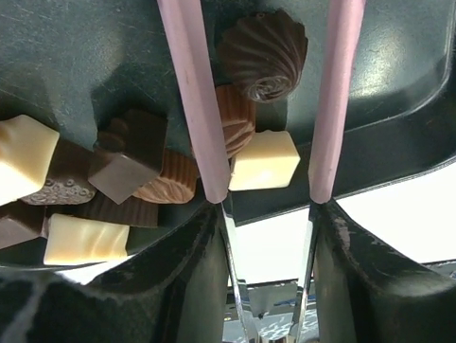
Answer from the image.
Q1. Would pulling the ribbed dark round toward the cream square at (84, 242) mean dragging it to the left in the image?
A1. Yes.

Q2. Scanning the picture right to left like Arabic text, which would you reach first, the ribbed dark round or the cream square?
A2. The ribbed dark round.

